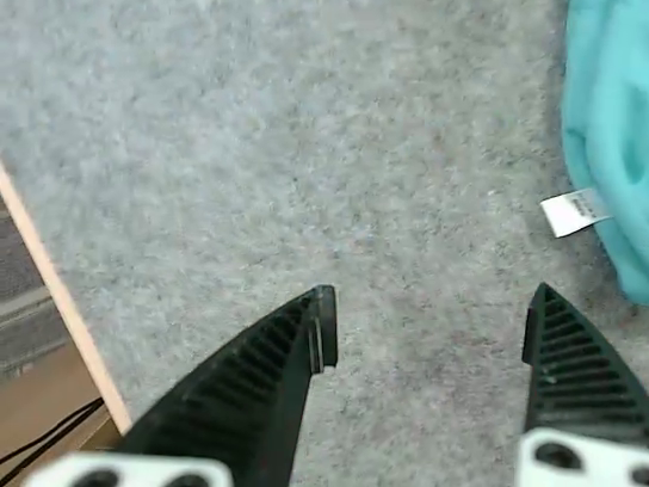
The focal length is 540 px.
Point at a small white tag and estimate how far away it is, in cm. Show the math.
Pixel: (575, 211)
Opposite edges: (568, 193), (583, 228)
Apparent span = sqrt((583 - 568)^2 + (228 - 193)^2) = 38 px
Physical span: about 1.3 cm
Depth = focal length * physical span / apparent span = 540 * 1.3 / 38 = 18.5 cm
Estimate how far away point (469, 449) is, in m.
0.203
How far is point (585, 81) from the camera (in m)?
0.171
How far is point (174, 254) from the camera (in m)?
0.196
